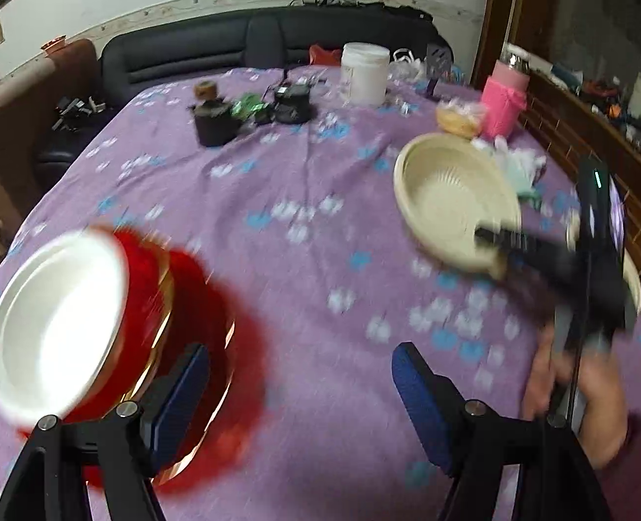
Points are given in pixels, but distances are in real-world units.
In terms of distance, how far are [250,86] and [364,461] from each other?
62.9cm

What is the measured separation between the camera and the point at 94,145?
394mm

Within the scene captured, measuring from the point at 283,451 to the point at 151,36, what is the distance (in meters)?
1.720

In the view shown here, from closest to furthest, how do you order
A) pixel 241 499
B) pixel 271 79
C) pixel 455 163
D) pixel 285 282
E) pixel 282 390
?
pixel 241 499, pixel 282 390, pixel 285 282, pixel 455 163, pixel 271 79

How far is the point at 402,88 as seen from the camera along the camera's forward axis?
55.3cm

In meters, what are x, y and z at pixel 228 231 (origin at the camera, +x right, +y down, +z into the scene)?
(-0.091, -0.029, 0.290)

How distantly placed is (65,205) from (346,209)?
0.372 meters

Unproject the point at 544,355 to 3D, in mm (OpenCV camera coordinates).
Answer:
(169, 69, 172)

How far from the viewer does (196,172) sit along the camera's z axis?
13.57 inches

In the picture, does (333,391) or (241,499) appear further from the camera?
(333,391)

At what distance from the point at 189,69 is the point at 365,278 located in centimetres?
145.1

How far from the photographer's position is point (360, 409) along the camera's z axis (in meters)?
0.195

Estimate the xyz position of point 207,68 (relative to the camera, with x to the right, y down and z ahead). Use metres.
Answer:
(-0.527, -0.927, 1.167)

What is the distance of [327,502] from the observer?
0.151 meters

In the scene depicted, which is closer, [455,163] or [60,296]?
[60,296]

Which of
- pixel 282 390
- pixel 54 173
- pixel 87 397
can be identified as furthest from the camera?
pixel 54 173

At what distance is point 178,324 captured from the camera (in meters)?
0.167

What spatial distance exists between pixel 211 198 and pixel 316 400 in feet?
0.782

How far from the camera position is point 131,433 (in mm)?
59

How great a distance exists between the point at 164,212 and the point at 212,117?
15.1 centimetres

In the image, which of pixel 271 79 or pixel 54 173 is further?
pixel 54 173

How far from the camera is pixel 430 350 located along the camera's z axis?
0.742 ft

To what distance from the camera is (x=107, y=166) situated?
35.4 cm
